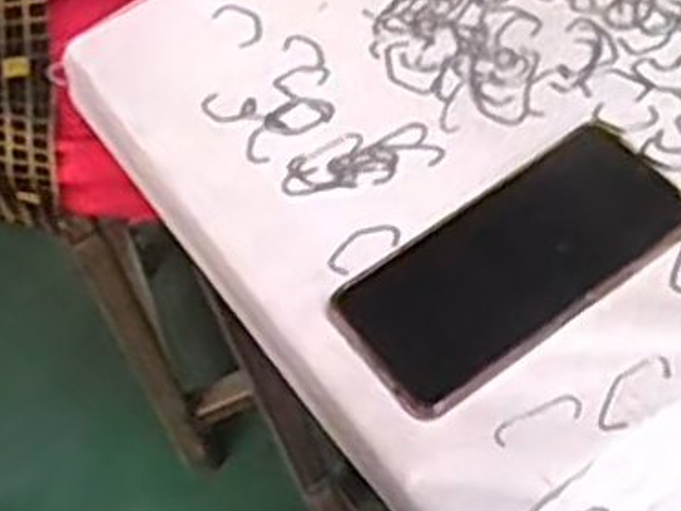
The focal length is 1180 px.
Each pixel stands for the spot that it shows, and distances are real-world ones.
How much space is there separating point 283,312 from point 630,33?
9.55 inches

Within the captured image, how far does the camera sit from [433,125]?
0.610 metres

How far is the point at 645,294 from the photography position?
0.539 metres

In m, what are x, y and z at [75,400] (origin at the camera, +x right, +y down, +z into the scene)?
(-0.315, 0.174, 1.465)

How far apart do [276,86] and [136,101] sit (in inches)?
3.07

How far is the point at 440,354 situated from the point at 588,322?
0.230 ft

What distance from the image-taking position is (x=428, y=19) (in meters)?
0.648

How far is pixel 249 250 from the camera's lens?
1.926ft

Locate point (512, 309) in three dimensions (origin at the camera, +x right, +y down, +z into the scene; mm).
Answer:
(79, 25, 538)

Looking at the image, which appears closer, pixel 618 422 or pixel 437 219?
pixel 618 422

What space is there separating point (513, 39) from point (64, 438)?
38.50 inches

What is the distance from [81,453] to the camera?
1.446m

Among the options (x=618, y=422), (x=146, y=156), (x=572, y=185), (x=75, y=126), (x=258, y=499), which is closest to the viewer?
(x=618, y=422)

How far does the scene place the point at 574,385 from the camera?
0.521 meters

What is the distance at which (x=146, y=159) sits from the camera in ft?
2.079

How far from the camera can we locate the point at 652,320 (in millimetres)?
533

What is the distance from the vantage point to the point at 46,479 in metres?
1.441

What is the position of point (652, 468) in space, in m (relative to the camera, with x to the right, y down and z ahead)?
(0.134, 0.091, 0.499)

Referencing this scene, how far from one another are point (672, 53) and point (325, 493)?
2.402 feet

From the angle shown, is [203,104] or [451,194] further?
[203,104]

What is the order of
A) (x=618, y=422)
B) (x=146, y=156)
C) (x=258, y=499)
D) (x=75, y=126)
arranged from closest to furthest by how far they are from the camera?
(x=618, y=422), (x=146, y=156), (x=75, y=126), (x=258, y=499)

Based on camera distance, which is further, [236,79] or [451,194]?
[236,79]

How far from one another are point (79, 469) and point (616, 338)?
1.029 metres
